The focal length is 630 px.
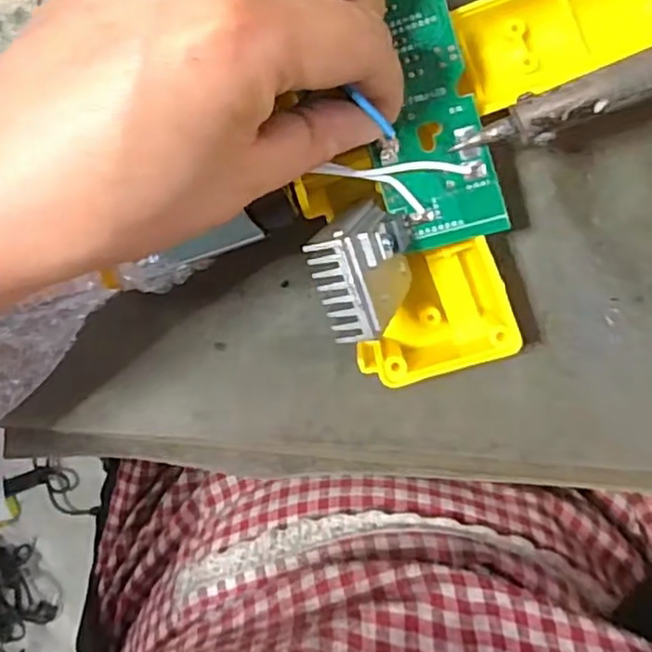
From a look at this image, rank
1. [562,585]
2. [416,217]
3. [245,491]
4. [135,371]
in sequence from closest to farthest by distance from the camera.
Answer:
[416,217] < [135,371] < [562,585] < [245,491]

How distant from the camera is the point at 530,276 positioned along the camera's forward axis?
226 mm

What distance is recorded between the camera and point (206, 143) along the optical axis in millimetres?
122

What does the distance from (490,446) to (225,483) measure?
0.549 feet

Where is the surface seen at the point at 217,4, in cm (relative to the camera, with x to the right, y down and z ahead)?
(-2.1, -6.2, 10.9)

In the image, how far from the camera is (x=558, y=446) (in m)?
0.243

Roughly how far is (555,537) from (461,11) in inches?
9.60

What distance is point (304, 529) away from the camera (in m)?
0.314

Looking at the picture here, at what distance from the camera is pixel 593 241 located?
0.223 metres

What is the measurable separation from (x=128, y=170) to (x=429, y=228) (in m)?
0.107

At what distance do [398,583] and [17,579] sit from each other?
1.056m

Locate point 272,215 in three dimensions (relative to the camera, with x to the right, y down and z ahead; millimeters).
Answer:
(-17, -36, 197)

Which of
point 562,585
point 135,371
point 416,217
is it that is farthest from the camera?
point 562,585

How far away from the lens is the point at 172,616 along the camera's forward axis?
1.072ft

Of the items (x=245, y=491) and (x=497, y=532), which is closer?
(x=497, y=532)

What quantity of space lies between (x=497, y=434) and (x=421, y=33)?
14.0 centimetres

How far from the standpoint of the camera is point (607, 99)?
168 mm

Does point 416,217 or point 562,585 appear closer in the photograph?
point 416,217

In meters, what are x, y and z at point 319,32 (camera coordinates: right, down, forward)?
(-0.001, -0.062, 0.123)

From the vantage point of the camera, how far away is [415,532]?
30.6 cm

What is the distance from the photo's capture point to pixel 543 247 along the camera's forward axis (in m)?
0.222

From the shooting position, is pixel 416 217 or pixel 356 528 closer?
pixel 416 217

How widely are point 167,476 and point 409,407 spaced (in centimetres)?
19.6
